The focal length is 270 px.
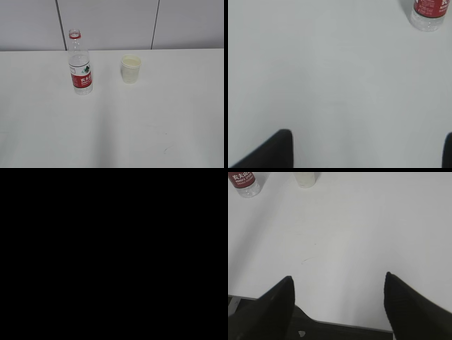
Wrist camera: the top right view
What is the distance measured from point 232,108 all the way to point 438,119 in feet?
0.951

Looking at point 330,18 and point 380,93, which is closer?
point 380,93

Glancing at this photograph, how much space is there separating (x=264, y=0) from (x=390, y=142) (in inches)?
14.93

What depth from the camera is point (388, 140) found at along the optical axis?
36.1 centimetres

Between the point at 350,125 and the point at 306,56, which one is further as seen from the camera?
the point at 306,56

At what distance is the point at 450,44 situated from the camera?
47.1 centimetres

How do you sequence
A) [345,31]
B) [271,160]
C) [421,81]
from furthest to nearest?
[345,31] > [421,81] > [271,160]

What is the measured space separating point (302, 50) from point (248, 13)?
14.9 cm

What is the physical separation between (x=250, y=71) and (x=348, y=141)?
0.194m

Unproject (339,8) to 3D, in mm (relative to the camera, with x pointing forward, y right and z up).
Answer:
(537, -1, 149)

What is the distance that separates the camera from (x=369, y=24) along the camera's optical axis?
508mm

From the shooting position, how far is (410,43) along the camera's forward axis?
1.553ft

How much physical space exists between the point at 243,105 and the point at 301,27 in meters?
0.178

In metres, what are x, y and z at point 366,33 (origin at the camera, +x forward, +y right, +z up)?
(0.492, 0.047, 0.093)

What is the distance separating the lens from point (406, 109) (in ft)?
1.275

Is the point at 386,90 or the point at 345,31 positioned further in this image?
the point at 345,31

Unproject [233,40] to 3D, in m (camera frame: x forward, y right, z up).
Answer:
(0.483, -0.180, 0.075)

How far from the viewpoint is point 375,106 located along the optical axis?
39.4 centimetres

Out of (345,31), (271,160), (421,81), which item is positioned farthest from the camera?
(345,31)

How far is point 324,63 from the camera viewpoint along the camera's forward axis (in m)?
0.448

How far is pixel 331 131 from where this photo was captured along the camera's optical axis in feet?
1.217

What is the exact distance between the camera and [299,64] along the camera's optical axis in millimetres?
447

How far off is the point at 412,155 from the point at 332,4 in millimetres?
340
